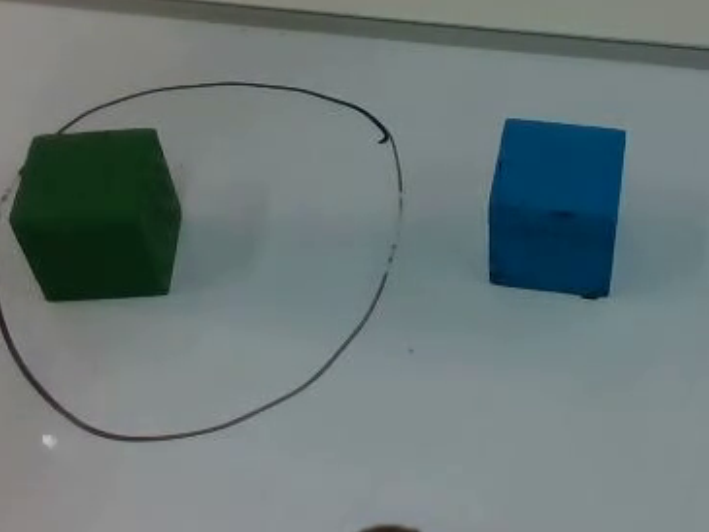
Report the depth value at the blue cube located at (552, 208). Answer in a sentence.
From where the picture was taken, the blue cube located at (552, 208) is about 438 mm away.
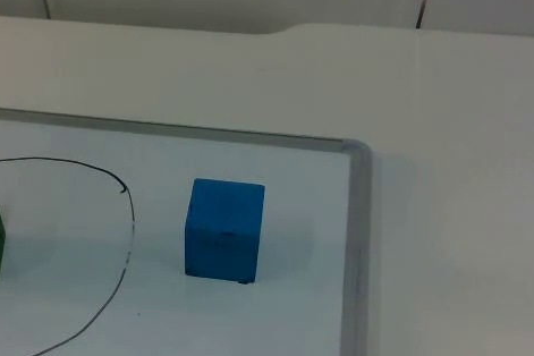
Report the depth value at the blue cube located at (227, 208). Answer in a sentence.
From where the picture was taken, the blue cube located at (227, 208) is about 450 mm away.
